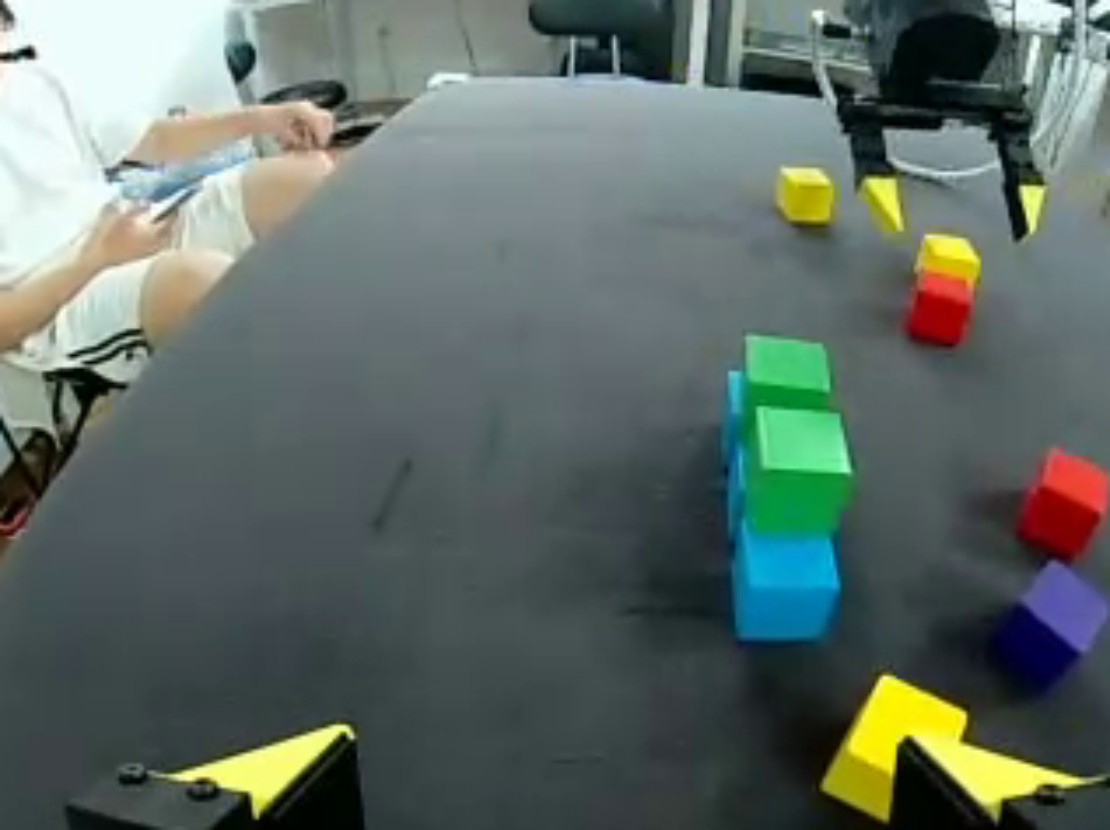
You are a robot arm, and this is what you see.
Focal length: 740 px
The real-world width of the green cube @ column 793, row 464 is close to 3.3 centimetres.
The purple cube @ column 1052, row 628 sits 21.6 centimetres from the camera.
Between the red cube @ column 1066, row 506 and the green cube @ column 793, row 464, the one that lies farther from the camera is the red cube.
